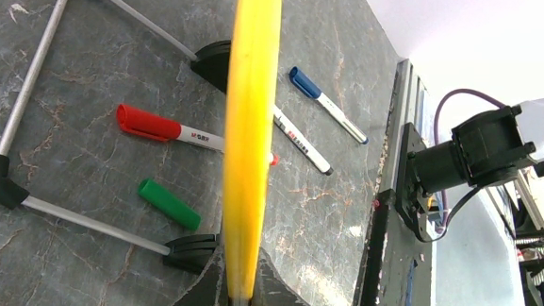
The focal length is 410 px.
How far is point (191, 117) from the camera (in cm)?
28.8
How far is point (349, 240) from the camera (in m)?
0.40
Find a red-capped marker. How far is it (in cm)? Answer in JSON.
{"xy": [156, 126], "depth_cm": 25.0}
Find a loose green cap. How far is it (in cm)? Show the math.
Position in the image: (169, 204)
Endpoints: (140, 183), (198, 226)
Size in the image = sqrt((198 - 140)**2 + (226 - 183)**2) = 72 px
True size ~ 4.6 cm
Distance = focal length * true size / size in the image = 410 * 4.6 / 72 = 26.2 cm
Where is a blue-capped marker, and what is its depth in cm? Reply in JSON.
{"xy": [323, 101], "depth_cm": 43.6}
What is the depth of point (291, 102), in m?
0.40
